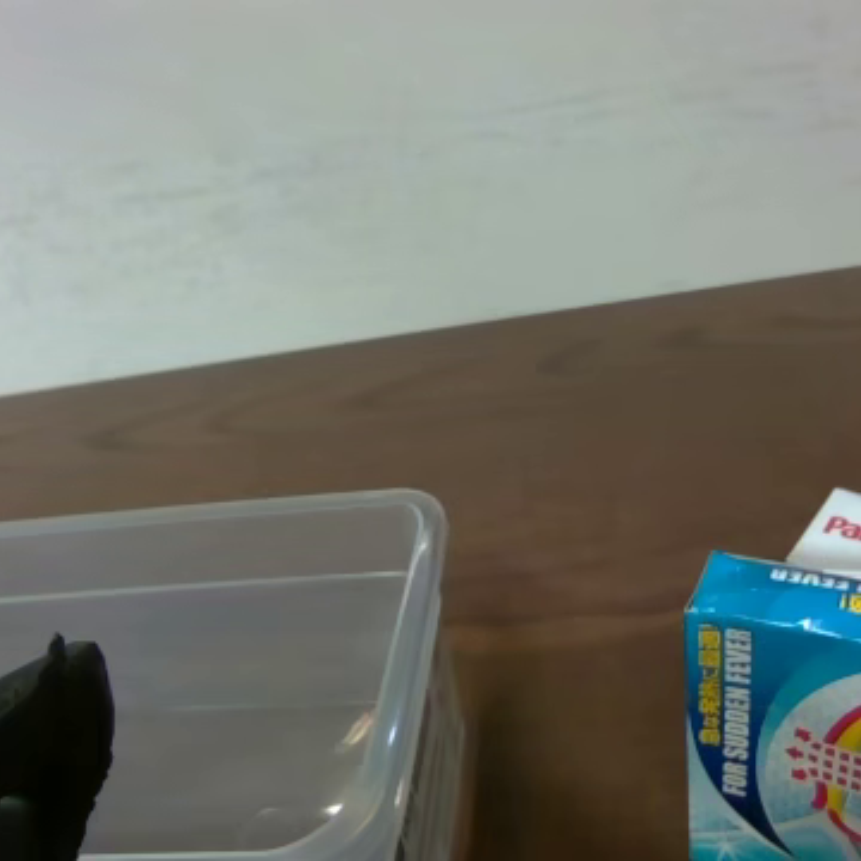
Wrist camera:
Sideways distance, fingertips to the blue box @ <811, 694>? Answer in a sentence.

With respect to the gripper tips, the lateral displacement of the blue box @ <811, 694> is 77 millimetres right.

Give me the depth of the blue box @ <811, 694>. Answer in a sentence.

The scene depth at the blue box @ <811, 694> is 186 millimetres.

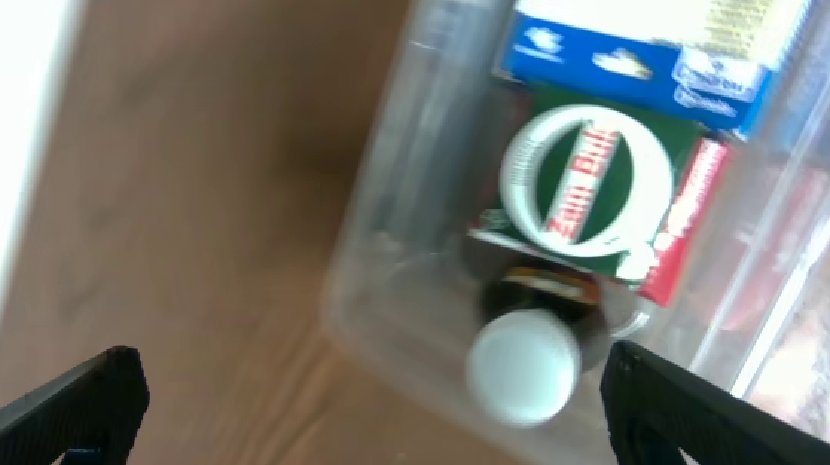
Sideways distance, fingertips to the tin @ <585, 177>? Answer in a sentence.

With respect to the gripper tips, the lateral displacement of the tin @ <585, 177> is 90 millimetres right.

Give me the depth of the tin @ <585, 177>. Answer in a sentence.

The scene depth at the tin @ <585, 177> is 193 millimetres.

